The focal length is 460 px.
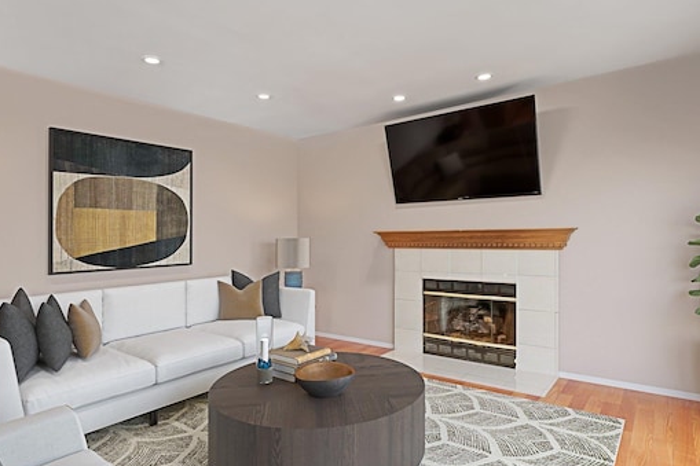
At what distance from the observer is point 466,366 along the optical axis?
14.4 feet

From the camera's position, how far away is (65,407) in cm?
190

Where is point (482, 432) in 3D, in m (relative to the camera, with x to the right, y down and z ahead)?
(0.82, 1.24, 2.91)

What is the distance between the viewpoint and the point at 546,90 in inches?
159

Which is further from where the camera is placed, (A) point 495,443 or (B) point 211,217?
(B) point 211,217

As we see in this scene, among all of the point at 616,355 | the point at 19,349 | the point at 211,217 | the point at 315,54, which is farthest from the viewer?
the point at 211,217

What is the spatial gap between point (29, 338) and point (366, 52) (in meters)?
2.79

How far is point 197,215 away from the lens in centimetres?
460

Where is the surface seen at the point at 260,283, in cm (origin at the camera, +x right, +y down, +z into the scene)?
(-84, 48, 428)

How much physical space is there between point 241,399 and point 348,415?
0.58 meters

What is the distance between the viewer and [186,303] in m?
4.03

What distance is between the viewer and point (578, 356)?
3972 mm

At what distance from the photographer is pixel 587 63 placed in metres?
3.49

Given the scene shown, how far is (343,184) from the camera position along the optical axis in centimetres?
545

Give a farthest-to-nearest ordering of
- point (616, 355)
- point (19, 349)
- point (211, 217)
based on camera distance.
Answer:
point (211, 217) > point (616, 355) > point (19, 349)

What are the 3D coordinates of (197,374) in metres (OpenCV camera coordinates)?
(-1.11, 1.02, 3.30)

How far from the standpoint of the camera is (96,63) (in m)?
3.23

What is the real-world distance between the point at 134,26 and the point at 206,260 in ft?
8.35

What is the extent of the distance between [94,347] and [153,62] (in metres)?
2.02

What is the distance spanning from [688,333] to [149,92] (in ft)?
15.4

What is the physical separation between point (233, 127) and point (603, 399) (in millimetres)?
4283

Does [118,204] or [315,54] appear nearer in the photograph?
[315,54]
